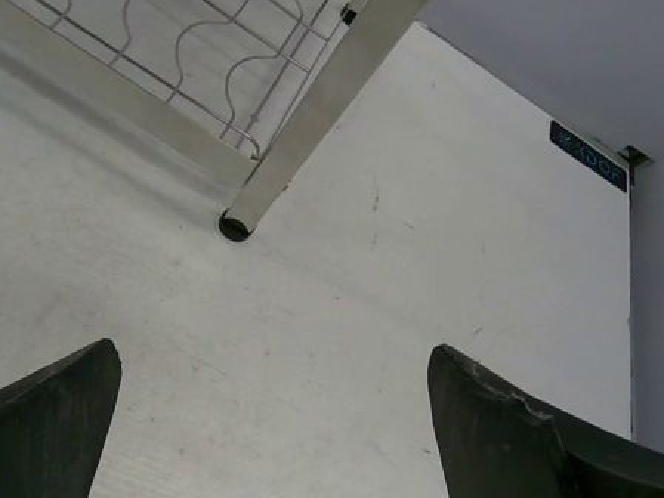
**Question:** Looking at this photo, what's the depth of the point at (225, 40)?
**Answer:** 450 millimetres

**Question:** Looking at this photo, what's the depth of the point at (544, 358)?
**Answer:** 473 millimetres

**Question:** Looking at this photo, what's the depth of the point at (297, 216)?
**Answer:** 416 millimetres

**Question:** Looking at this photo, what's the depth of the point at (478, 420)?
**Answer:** 111 millimetres

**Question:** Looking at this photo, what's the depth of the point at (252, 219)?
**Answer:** 369 millimetres

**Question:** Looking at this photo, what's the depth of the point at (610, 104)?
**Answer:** 650 millimetres

